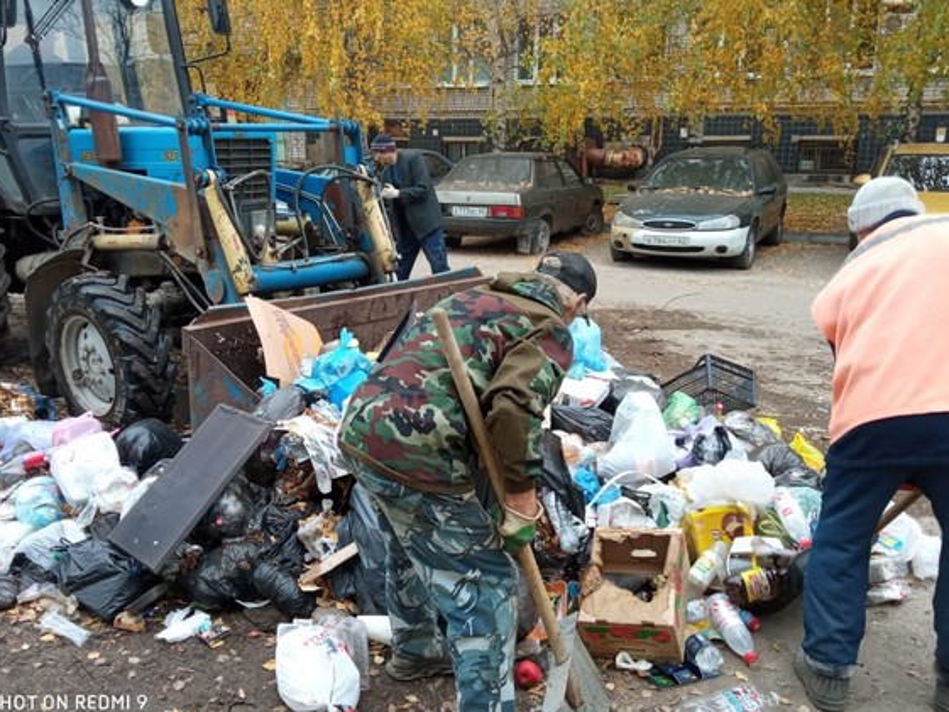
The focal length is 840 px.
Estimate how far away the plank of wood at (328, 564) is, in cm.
360.5
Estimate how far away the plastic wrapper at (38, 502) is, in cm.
417.6
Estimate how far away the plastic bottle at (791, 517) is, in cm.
377.7
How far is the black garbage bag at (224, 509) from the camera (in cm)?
379.5
